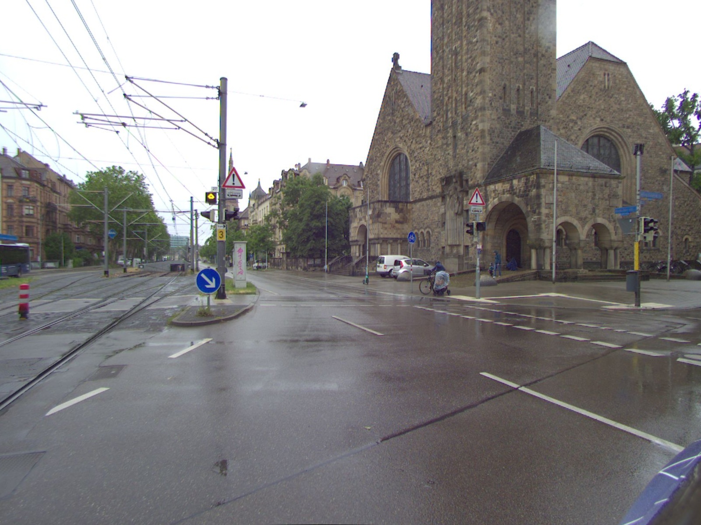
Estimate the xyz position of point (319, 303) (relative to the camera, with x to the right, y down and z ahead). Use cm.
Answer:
(-106, 133, 1456)

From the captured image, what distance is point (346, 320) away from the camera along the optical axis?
10.5m

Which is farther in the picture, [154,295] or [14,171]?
[14,171]

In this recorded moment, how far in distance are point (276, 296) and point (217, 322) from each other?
708 centimetres

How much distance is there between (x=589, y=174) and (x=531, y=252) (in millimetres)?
7552

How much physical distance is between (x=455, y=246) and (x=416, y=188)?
8.41 m

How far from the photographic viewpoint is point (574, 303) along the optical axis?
55.3ft

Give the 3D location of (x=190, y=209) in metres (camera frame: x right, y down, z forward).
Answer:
(-16.06, -5.12, 42.70)

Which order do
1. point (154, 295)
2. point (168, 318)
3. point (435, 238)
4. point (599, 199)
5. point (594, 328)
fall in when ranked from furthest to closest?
1. point (435, 238)
2. point (599, 199)
3. point (154, 295)
4. point (594, 328)
5. point (168, 318)

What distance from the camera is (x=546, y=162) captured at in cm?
2799

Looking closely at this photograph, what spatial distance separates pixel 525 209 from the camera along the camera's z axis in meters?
28.8

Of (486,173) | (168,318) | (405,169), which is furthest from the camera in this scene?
(405,169)

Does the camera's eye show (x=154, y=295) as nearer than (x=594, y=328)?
No

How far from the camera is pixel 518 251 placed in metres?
34.9

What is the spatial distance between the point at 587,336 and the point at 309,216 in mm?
46146

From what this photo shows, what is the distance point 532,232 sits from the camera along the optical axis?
2828 centimetres

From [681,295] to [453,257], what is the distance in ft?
55.5

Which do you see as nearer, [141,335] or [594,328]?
[141,335]

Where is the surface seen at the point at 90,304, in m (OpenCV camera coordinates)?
(-8.43, 1.31, 13.60)

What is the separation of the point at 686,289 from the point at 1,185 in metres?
93.9

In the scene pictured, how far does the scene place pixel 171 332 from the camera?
821 centimetres

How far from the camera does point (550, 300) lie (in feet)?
57.9

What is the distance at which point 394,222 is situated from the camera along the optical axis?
136 ft
